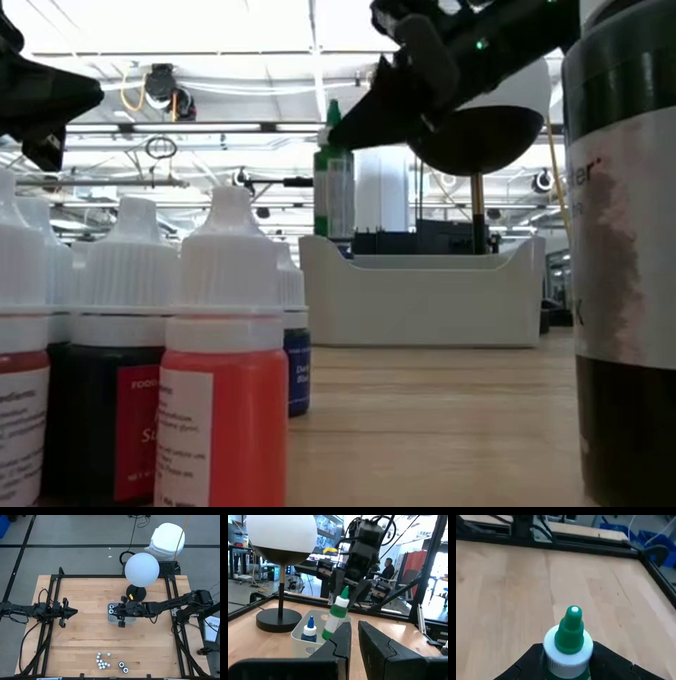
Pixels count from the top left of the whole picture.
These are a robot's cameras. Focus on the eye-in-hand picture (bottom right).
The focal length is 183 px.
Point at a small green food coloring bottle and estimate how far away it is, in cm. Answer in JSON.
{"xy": [570, 635], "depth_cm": 8.6}
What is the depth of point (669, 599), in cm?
44.7
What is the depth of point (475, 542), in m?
0.456
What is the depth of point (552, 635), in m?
0.098
